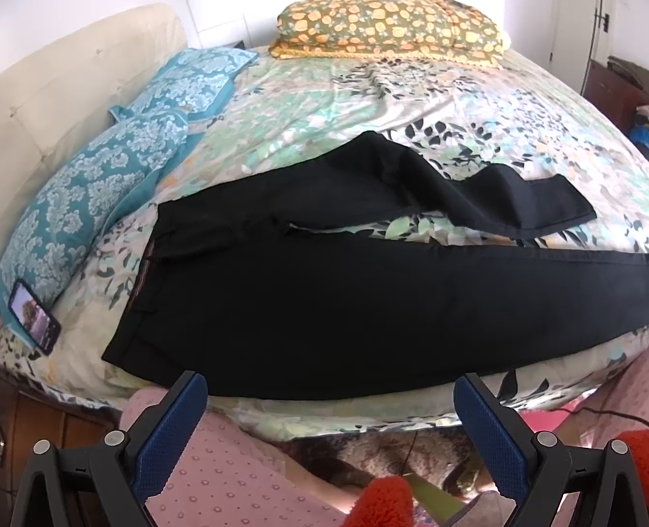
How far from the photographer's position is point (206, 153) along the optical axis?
66.8 cm

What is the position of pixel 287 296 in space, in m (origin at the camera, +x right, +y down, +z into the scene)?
(-0.046, 0.040, 0.369)

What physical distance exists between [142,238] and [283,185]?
0.300 metres

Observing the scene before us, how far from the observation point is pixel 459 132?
0.585 metres

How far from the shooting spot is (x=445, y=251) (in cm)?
37.8

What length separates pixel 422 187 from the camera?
1.417 ft

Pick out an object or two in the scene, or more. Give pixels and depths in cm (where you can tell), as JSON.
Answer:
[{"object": "orange floral pillow", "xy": [391, 25]}, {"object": "cream headboard", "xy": [41, 97]}, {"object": "floral bedspread", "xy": [429, 103], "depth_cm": 68.3}, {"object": "phone", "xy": [33, 317]}]

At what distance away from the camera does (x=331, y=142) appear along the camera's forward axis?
24.22 inches

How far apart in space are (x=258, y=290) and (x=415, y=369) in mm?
216

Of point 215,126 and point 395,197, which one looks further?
point 215,126

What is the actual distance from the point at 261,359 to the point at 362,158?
0.363m

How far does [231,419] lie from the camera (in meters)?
0.316

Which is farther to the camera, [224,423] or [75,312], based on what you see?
[75,312]

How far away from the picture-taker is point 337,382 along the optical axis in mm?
298

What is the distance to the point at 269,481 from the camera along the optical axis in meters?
0.226

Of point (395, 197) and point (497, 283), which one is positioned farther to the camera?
point (395, 197)

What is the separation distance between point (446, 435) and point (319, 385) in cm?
50.5

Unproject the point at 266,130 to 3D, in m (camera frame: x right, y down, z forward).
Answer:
(-0.143, -0.333, 0.686)
